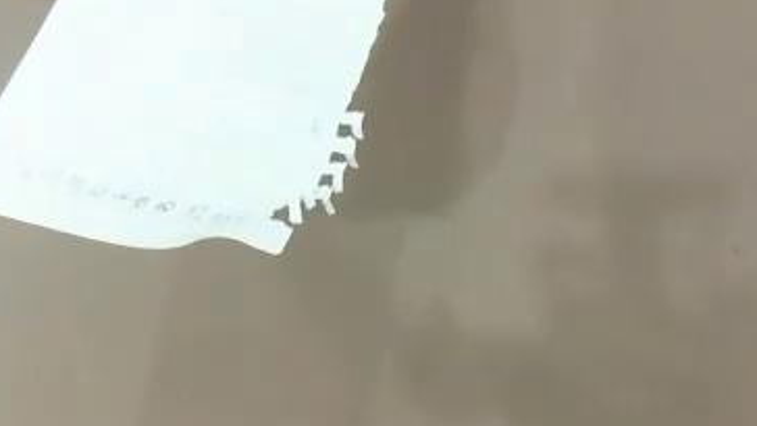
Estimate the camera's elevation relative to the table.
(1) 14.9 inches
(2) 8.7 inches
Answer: 1
